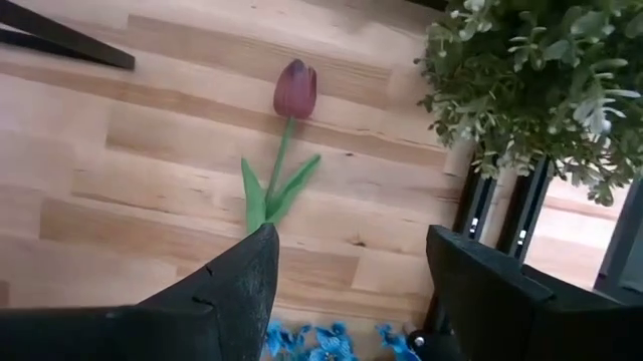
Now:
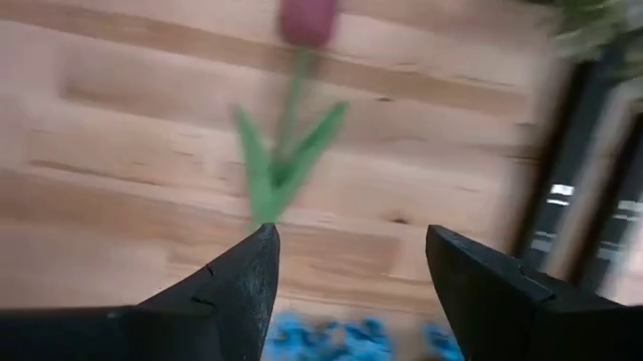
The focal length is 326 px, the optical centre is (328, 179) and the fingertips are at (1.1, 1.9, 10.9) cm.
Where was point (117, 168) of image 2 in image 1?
[143, 200]
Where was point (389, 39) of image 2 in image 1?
[351, 112]
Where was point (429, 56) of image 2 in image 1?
[379, 125]
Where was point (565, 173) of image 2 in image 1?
[476, 209]
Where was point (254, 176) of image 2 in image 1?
[250, 208]
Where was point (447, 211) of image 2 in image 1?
[394, 236]
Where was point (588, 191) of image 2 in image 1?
[494, 222]
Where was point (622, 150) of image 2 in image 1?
[515, 194]
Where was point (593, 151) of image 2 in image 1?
[495, 194]
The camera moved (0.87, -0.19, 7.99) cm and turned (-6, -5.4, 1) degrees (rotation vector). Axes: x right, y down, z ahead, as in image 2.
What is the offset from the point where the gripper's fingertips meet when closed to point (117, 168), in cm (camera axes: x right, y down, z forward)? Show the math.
Match in image 1: (143, 200)
Lens distortion: small
Without the rotation = (143, 200) rotated by (6, 5.4, -1) degrees = (182, 168)
Shift in x = 182 - 117 = 65 px
Pixels from centre = 182 - 328 = -146 px
Depth = (focal length × move right - pixels from centre × move ahead) / shift = (326 × 0.87 - (-146) × 7.99) / 65 = (283.62 - (-1166.54)) / 65 = 1450.16 / 65 = 22.3 cm
Right of the camera ≈ -14.7 cm
Down from the camera ≈ -0.8 cm
Offset = (right, down, depth) - fingertips = (-14.7, -0.8, 22.3) - (1.1, 1.9, 10.9) = (-15.8, -2.7, 11.4) cm
If I closed now, would that point be between the fingertips? no
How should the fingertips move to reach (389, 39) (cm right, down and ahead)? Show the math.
Match in image 1: (351, 112)
Lens distortion: small
Without the rotation = (351, 112) rotated by (6, 5.4, -1) degrees = (382, 74)
Shift in y = 74 - 39 = 35 px
Pixels from centre = 74 - 179 = -105 px
Depth = (focal length × move down - pixels from centre × move ahead) / shift = (326 × (-0.19) - (-105) × 7.99) / 35 = (-61.94 - (-838.95)) / 35 = 777.01 / 35 = 22.2 cm
Right of the camera ≈ 4.2 cm
Down from the camera ≈ -9.7 cm
Offset = (right, down, depth) - fingertips = (4.2, -9.7, 22.2) - (1.1, 1.9, 10.9) = (3.1, -11.6, 11.3) cm
If I closed now, would that point be between the fingertips? no
